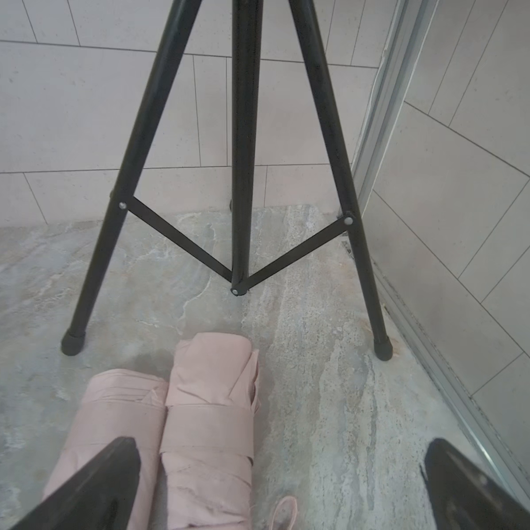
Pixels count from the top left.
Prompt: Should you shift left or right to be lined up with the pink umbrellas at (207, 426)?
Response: left

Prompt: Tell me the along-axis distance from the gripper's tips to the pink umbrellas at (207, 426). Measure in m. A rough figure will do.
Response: 0.09 metres

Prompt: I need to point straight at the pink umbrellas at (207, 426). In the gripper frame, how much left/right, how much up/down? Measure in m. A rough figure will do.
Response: left 0.05 metres / down 0.10 metres

